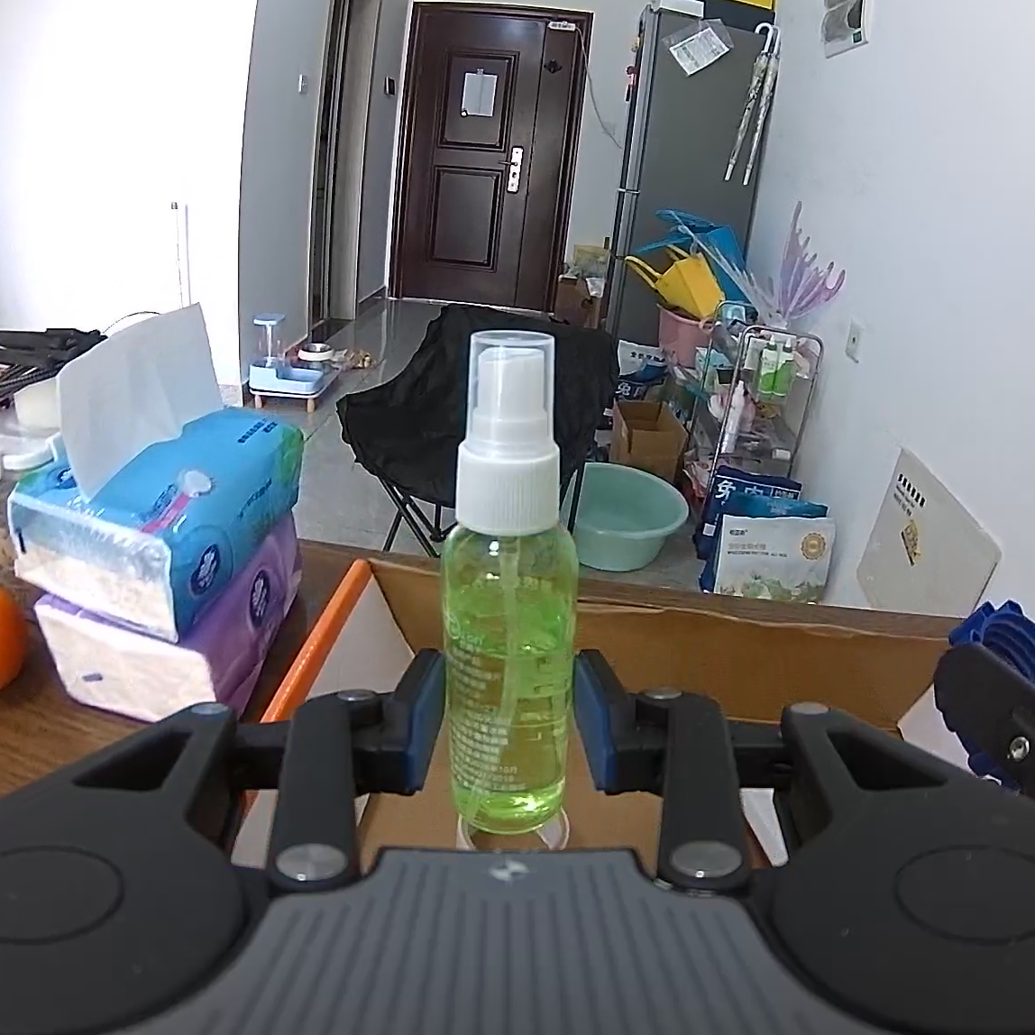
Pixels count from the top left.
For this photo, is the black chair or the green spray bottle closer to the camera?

The green spray bottle.

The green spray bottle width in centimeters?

~2.9 centimetres.

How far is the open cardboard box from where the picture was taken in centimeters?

~31.5 centimetres.

